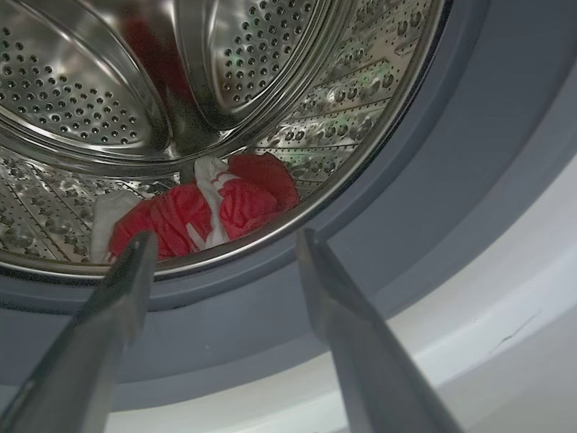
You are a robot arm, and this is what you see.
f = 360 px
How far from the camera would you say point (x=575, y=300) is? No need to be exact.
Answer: Approximately 9 in.
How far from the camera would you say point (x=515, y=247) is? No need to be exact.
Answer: Approximately 8 in.
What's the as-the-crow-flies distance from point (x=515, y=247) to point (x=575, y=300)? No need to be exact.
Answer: Approximately 2 in.
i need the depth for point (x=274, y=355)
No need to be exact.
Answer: Approximately 8 in.
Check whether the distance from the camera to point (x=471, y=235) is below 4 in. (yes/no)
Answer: No.
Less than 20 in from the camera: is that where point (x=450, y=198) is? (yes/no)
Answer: Yes.
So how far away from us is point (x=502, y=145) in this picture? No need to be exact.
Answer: Approximately 6 in.
